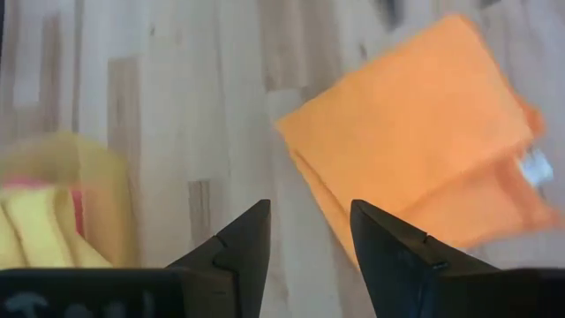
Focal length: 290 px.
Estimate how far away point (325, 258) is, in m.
0.256
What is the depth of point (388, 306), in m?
0.075
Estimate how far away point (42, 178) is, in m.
0.273
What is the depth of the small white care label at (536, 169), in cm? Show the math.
Physical size ≈ 2.7 cm
Edges: (528, 152), (543, 182)
Size in the image = sqrt((543 - 528)^2 + (182 - 152)^2) = 34 px
Depth = focal length * physical size / size in the image = 290 * 2.7 / 34 = 23.0 cm
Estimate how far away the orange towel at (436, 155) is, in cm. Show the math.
Physical size ≈ 20.5 cm
Edges: (327, 220), (525, 104)
Size in the image = sqrt((525 - 327)^2 + (220 - 104)^2) = 229 px
Depth = focal length * physical size / size in the image = 290 * 20.5 / 229 = 26.0 cm
